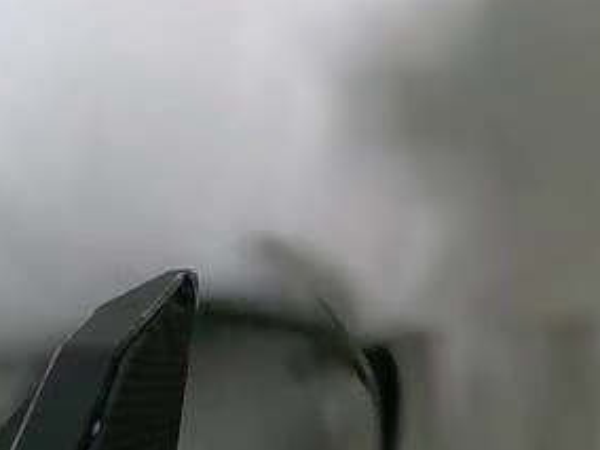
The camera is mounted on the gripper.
From the lens, point (263, 172) is about 5.9 inches away.
From the lens, point (355, 36) is about 5.2 inches away.
From the lens, point (102, 178) is about 5.7 inches away.
From the lens, point (474, 60) is about 5.6 inches away.
From the lens, point (79, 366) is about 3.4 inches away.
